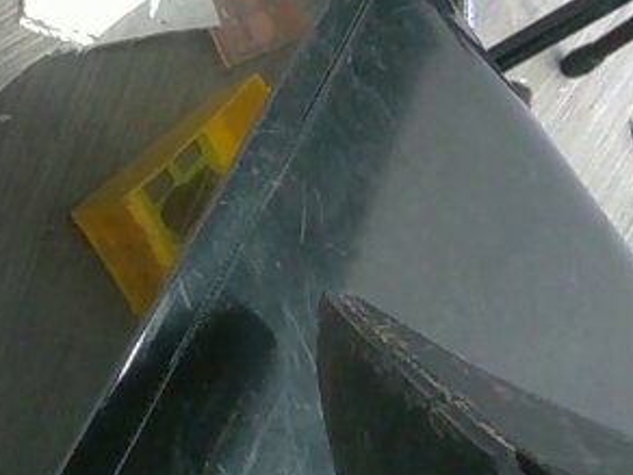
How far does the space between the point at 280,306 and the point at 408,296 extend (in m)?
0.04

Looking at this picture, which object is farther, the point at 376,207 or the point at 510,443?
the point at 376,207

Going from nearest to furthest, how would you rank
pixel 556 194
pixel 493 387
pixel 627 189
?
pixel 493 387 → pixel 556 194 → pixel 627 189

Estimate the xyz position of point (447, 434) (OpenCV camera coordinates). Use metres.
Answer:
(0.012, 0.019, 0.099)

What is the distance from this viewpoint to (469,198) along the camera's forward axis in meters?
0.21

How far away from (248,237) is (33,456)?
5.0cm

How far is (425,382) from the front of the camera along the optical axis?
107mm

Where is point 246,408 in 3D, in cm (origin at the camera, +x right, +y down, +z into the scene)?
(-1.1, 2.6, 14.6)

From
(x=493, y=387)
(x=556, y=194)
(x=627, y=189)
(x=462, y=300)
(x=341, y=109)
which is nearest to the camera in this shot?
(x=493, y=387)

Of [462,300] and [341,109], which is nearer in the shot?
[341,109]

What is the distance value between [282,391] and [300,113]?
0.05 m

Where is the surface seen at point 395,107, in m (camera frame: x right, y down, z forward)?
(0.015, -0.026, 0.195)

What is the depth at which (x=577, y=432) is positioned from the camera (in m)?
0.10

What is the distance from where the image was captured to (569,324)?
23.4 centimetres

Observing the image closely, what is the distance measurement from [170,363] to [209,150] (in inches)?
1.70

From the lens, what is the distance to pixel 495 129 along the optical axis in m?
0.23

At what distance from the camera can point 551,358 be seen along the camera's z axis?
0.22m

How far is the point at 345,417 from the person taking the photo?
136 mm

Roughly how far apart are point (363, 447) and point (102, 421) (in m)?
0.04

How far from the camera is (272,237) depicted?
0.16m

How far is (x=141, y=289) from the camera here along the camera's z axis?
0.471 feet

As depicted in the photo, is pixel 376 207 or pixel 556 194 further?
pixel 556 194

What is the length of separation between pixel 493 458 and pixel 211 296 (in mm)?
66
